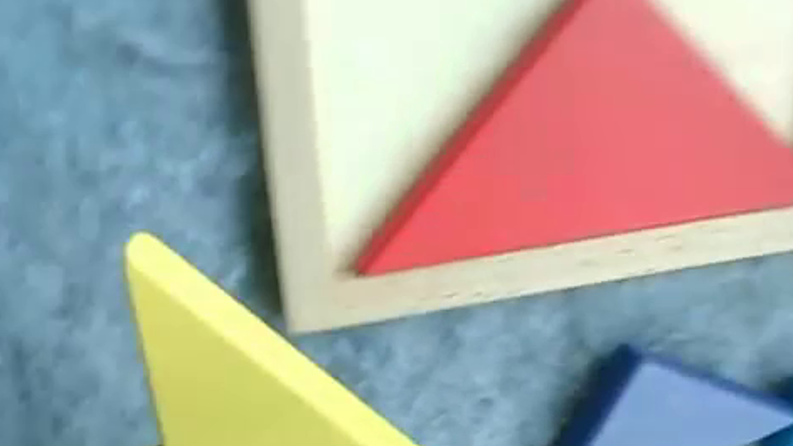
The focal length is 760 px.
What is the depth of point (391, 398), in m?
0.17
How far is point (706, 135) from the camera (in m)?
0.14
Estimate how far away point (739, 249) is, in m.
0.15
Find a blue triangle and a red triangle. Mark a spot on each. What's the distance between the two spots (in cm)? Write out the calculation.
Blue triangle: pixel (654, 416), depth ≈ 16.1 cm
Red triangle: pixel (608, 133), depth ≈ 14.1 cm
Difference in the image plane ≈ 5.7 cm
Depth difference = 16.1 - 14.1 = 2.0 cm
Total distance = sqrt(difference in the image plane^2 + depth difference^2) = sqrt(5.7^2 + 2.0^2) = 6.0 cm
